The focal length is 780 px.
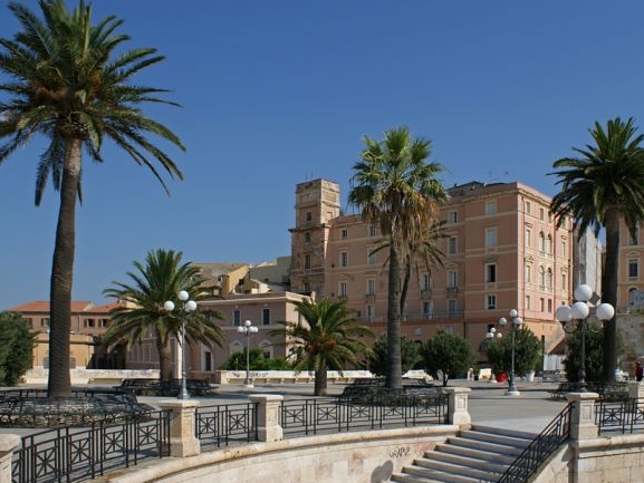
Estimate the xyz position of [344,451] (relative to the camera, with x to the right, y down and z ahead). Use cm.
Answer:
(46, 434, 1617)

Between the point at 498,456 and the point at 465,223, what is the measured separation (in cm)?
4557

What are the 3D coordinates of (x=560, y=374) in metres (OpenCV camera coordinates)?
(14.60, 8.12, 47.30)

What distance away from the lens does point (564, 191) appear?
28.0 metres

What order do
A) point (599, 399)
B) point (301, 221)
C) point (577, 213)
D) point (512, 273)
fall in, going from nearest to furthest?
point (599, 399)
point (577, 213)
point (512, 273)
point (301, 221)

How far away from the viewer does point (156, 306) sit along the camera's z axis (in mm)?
33507

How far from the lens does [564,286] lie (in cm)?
6419

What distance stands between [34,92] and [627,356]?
48.9 meters

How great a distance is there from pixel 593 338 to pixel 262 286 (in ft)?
143

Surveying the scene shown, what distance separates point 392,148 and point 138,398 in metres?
13.7

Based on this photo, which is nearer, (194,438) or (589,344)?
(194,438)

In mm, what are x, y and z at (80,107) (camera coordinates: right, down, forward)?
(-5865, -3262, 19124)

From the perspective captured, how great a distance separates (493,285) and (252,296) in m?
19.4

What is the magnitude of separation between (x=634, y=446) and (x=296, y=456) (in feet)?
23.7

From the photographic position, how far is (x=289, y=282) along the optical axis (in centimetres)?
7947

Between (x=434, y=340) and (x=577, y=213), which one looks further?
(x=434, y=340)

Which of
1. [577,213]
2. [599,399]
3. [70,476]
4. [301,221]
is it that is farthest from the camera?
[301,221]

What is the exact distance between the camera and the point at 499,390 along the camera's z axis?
36.4 metres

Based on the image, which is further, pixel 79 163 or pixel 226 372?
pixel 226 372

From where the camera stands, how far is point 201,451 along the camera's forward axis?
542 inches

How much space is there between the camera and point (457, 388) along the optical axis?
18676 millimetres

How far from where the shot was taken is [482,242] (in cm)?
5976

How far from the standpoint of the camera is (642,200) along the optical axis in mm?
26329
